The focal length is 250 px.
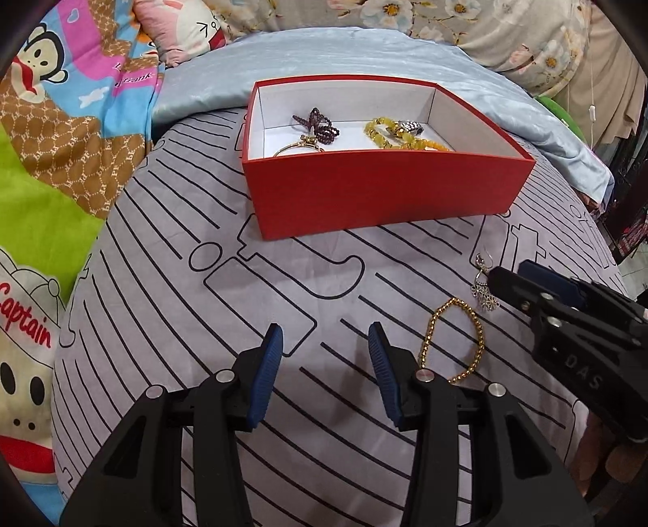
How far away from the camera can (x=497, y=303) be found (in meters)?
0.14

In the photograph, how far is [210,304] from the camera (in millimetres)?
143

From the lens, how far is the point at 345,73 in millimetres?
314

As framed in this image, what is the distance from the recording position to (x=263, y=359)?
0.294 feet

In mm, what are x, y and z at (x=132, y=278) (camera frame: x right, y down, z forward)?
(-147, 12, 149)

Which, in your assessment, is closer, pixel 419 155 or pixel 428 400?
pixel 428 400

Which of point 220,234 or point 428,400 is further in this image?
point 220,234

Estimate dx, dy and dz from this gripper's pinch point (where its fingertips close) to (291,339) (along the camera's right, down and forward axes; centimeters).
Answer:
(-1.8, 0.8, 0.4)

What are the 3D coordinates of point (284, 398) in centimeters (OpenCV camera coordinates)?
(-2.1, 7.1, 11.7)

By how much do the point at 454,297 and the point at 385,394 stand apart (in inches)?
3.65

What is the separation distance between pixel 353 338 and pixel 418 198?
0.335 feet

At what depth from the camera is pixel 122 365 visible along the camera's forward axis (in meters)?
0.11

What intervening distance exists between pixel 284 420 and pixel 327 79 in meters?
0.31

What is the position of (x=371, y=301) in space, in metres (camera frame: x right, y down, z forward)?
(0.029, 0.023, 0.147)

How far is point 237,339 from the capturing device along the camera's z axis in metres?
0.13

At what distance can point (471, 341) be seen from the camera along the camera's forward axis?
0.13 metres

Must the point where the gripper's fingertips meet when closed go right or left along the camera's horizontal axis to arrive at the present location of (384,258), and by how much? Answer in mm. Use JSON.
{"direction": "right", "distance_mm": 41}

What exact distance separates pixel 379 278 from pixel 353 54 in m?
0.57

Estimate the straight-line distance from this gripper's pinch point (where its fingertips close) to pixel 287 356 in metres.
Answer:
0.03

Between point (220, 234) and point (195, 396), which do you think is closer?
point (195, 396)

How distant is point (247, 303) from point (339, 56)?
1.749 ft

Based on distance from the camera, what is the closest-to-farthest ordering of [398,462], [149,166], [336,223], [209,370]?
[398,462] < [209,370] < [336,223] < [149,166]

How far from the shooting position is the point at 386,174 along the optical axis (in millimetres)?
137

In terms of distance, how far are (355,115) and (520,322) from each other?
0.923 feet

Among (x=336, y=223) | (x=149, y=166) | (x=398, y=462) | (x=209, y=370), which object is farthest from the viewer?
(x=149, y=166)

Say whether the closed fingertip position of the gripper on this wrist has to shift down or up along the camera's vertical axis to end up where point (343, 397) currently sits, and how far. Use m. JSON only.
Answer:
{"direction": "down", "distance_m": 0.036}

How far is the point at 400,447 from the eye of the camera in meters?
0.10
